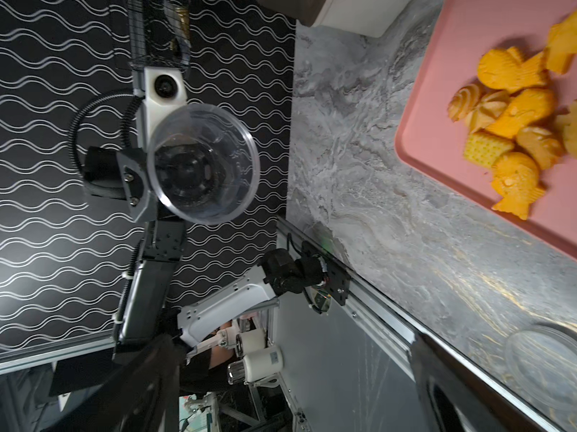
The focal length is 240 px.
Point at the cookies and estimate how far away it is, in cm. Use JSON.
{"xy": [521, 123], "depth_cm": 22.9}
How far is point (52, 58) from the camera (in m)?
0.508
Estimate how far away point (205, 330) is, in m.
0.466
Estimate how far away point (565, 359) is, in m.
0.225
